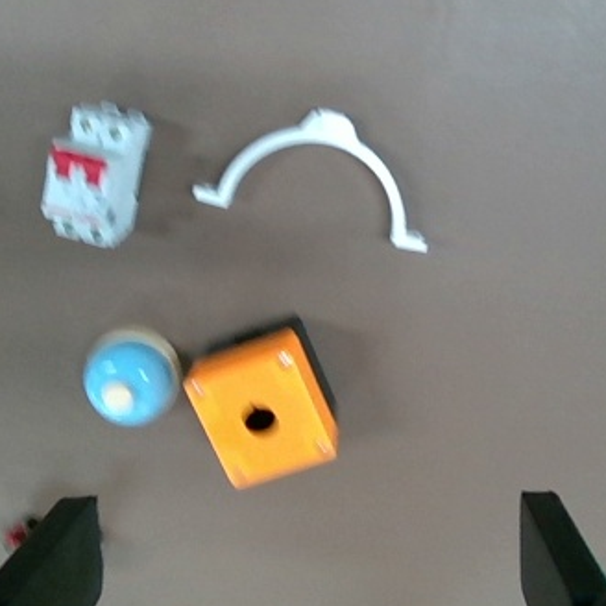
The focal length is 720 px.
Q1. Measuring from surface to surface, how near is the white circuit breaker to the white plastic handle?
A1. 32mm

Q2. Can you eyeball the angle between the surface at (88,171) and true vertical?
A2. 86 degrees

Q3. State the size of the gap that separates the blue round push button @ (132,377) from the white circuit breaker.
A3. 73mm

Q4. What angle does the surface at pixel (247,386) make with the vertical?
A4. 88 degrees

